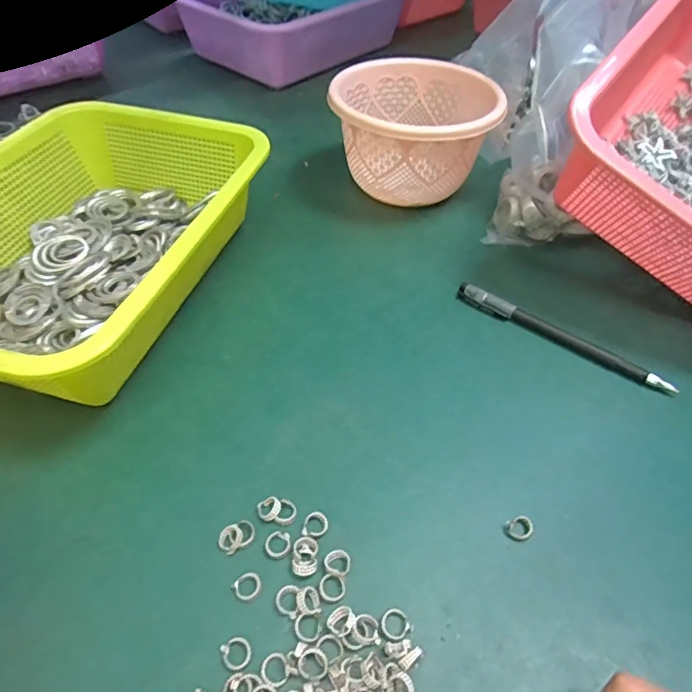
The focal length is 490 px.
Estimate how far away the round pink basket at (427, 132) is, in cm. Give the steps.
Endpoints: (326, 101), (507, 101)
True size ≈ 16.5 cm
Size in the image = 507 - 326 = 181 px
Distance = focal length · true size / size in the image = 490 · 16.5 / 181 = 44.7 cm
